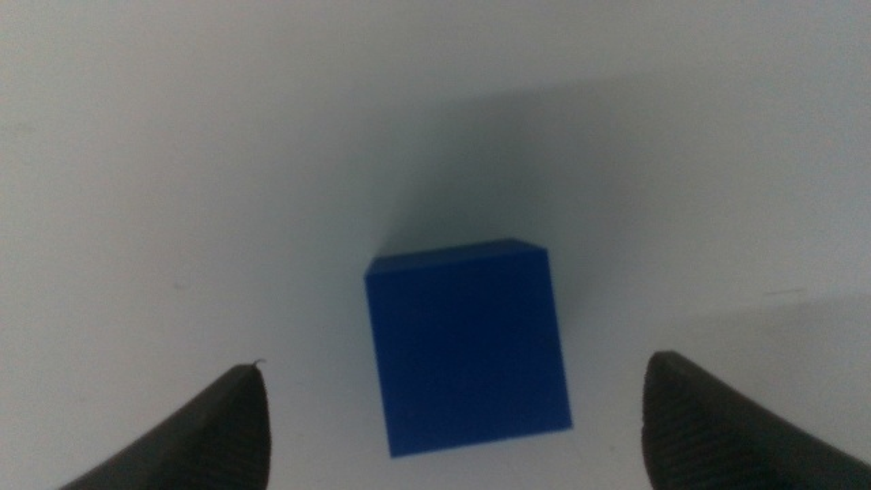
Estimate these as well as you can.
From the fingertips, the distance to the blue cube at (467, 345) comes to 38 mm.
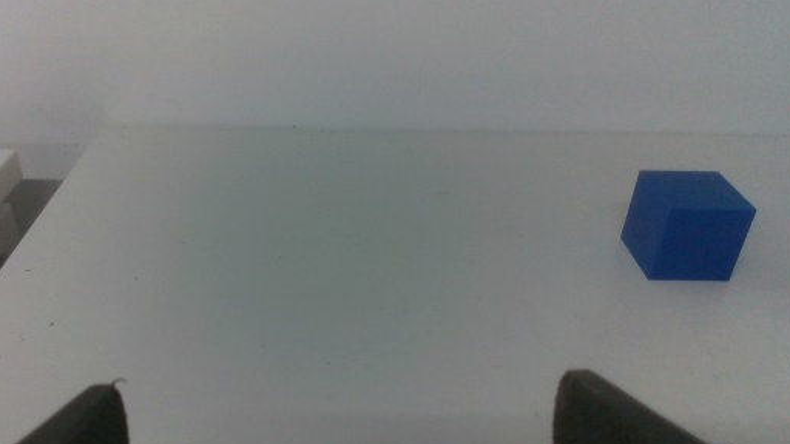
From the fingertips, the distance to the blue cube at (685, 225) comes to 357 mm.
